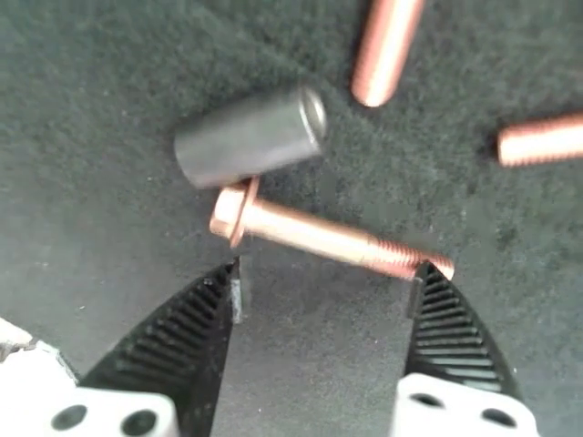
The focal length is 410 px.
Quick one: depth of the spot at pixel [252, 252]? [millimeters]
131 mm

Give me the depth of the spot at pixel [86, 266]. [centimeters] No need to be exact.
16 cm

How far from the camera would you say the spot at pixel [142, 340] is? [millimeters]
91 mm

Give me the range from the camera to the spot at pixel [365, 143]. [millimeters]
95 mm

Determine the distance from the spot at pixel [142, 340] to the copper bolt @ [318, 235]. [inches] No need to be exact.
2 in

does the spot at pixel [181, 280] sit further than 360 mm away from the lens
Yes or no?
no

